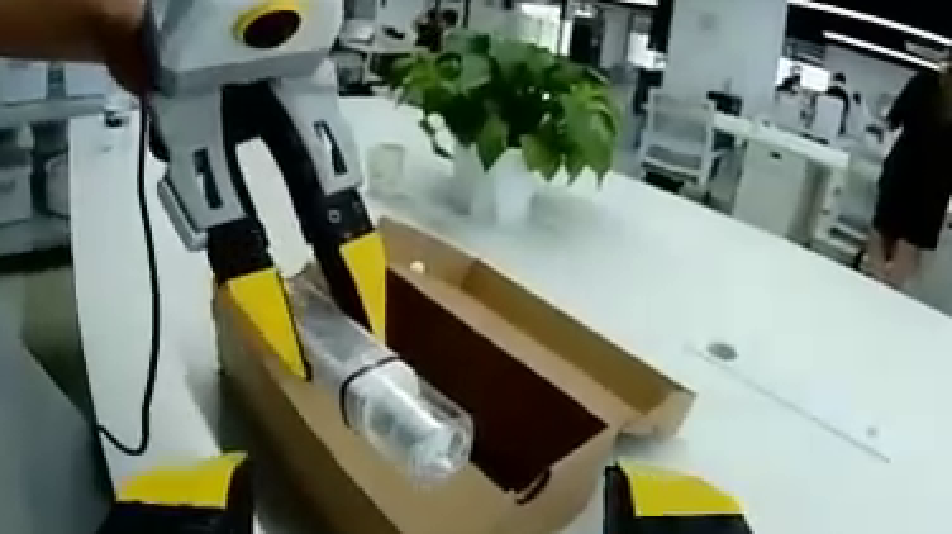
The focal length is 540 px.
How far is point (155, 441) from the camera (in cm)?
34.7
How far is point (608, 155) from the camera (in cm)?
79.3
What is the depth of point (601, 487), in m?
0.35
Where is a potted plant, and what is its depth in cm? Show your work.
Pixel: (527, 115)
Endpoints: (474, 35), (544, 178)
Apparent size = sqrt((544 - 474)^2 + (178 - 35)^2) = 159 px
Actual size ≈ 24.1 cm
Depth = focal length * actual size / apparent size = 540 * 24.1 / 159 = 81.8 cm
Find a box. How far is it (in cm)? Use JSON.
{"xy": [548, 388], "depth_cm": 33.8}
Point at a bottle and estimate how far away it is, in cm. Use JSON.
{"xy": [419, 431], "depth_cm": 16.4}
